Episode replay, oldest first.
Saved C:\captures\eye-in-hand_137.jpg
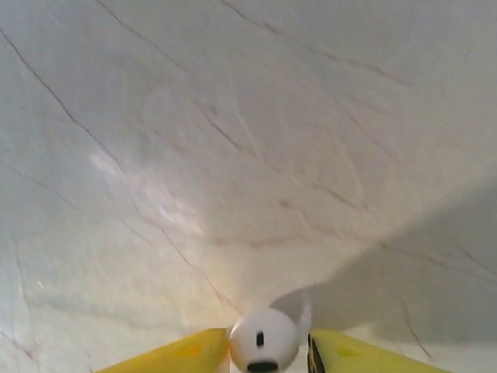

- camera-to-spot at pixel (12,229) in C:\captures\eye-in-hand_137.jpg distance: 10.7cm.
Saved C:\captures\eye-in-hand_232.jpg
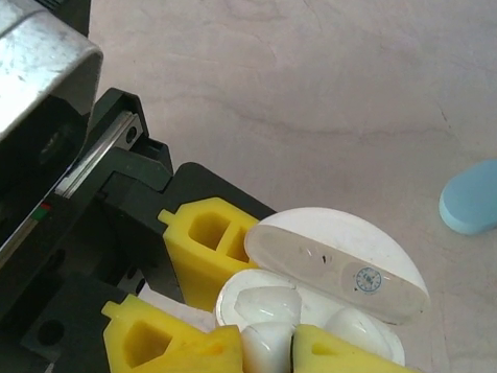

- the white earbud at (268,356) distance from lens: 8.1cm.
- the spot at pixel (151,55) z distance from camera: 44.1cm.
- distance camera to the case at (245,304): 9.8cm.
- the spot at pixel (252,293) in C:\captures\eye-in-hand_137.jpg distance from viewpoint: 9.7cm.
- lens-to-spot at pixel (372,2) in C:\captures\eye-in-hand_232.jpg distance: 40.1cm.
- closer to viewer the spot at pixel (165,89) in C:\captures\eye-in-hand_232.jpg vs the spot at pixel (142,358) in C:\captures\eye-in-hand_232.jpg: The spot at pixel (142,358) in C:\captures\eye-in-hand_232.jpg.
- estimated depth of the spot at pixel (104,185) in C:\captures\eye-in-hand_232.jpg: 11.3cm.
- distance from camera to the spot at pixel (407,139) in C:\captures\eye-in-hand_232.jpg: 32.7cm.
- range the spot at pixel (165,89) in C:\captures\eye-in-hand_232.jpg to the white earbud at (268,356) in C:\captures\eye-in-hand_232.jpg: 36.9cm.
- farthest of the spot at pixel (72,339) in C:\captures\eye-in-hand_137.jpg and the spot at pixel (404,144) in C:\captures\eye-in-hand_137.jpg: The spot at pixel (72,339) in C:\captures\eye-in-hand_137.jpg.
